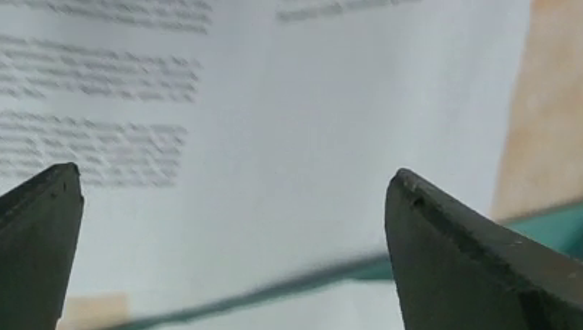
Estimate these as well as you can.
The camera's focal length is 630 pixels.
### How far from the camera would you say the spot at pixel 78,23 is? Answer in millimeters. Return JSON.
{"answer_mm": 196}

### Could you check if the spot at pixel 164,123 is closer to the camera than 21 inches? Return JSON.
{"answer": true}

